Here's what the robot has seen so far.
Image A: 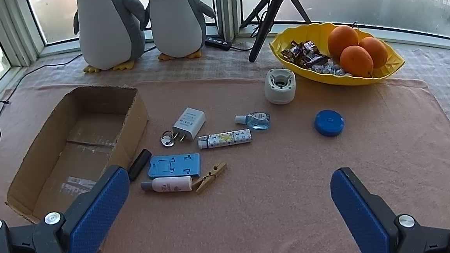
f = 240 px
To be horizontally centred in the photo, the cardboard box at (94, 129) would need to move right.
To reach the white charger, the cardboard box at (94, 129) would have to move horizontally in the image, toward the right.
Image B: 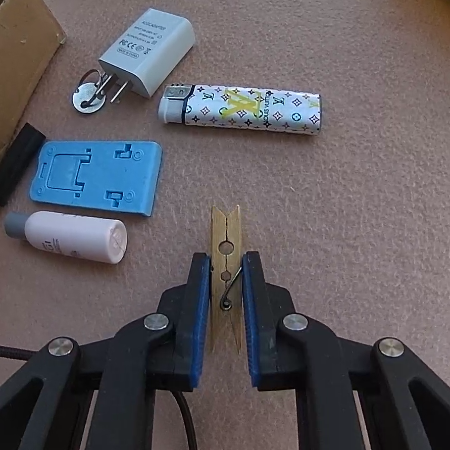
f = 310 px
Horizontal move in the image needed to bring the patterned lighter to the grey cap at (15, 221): left.
